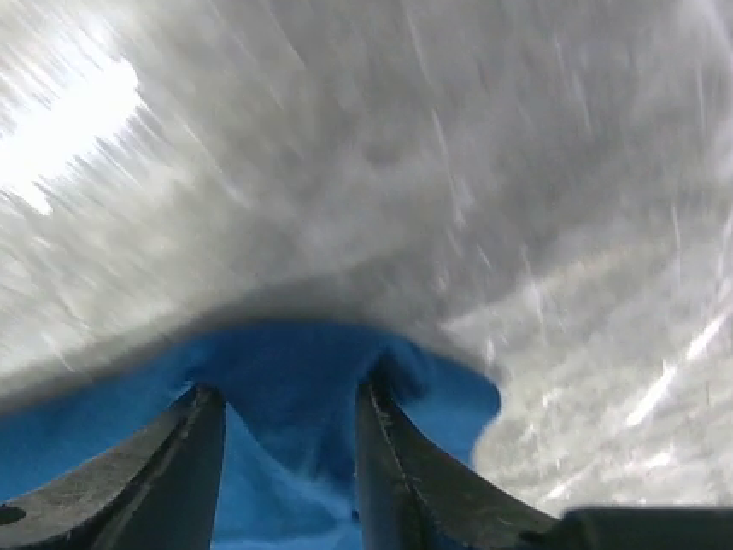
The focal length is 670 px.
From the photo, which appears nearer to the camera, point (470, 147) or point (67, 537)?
point (67, 537)

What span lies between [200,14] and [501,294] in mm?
80

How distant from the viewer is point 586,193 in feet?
0.40

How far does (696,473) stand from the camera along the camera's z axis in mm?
206

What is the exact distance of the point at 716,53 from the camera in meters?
0.10

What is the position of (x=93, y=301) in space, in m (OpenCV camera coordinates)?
(-0.055, 0.005, 0.131)

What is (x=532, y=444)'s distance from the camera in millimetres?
186

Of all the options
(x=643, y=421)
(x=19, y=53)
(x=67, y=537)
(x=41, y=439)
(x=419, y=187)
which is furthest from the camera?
(x=643, y=421)

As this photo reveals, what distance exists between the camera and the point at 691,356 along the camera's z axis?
0.16 m

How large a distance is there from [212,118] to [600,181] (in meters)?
0.07

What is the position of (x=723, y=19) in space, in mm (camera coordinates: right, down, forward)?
(50, -36, 101)

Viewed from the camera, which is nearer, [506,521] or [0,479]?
[506,521]

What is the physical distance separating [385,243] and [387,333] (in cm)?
2.7

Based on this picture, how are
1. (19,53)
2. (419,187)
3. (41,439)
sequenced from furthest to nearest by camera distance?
(41,439)
(419,187)
(19,53)

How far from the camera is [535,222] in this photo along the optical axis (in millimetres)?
126

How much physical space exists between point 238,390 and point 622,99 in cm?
9.6

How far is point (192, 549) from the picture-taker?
110mm

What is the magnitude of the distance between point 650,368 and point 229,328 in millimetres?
99

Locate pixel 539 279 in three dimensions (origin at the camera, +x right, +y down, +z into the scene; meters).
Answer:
(0.034, 0.001, 0.137)

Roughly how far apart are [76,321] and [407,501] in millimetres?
86

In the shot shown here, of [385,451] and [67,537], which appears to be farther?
[385,451]

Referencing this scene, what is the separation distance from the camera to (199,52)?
9.7 cm

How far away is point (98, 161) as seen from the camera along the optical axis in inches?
4.24
